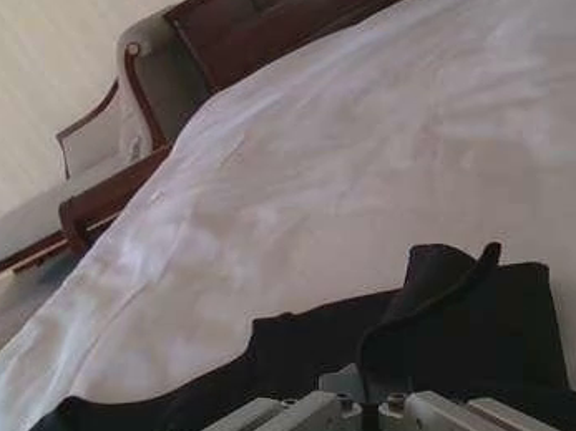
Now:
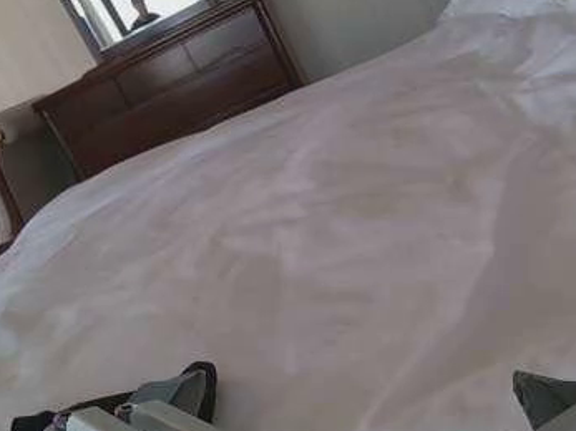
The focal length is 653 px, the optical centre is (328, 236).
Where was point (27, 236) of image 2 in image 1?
[187, 141]
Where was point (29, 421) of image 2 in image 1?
[269, 323]
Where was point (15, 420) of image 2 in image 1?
[255, 321]
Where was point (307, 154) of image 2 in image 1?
[517, 30]
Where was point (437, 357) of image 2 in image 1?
out of view
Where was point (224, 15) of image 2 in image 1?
out of view
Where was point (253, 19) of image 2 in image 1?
out of view
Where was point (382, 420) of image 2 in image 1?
out of view
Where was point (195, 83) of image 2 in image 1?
out of view
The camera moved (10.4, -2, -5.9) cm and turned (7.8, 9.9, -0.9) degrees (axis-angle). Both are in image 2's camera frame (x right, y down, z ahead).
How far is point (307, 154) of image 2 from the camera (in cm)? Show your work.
In image 1: (517, 30)
Lens distortion: small
Without the rotation = (517, 30) rotated by (-7.8, -9.9, 0.9) degrees = (398, 132)
Shift in x = 398 - 307 = 91 px
Pixels from centre = 398 - 328 = 70 px
Depth = (focal length × move right - pixels from centre × move ahead) / shift = (653 × 10.4 - 70 × (-5.9)) / 91 = (6791.2 - (-413)) / 91 = 7204.2 / 91 = 79.2 cm
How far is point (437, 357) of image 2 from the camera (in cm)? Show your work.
In image 1: out of view, so can't triangulate
Estimated depth ≈ 36.1 cm
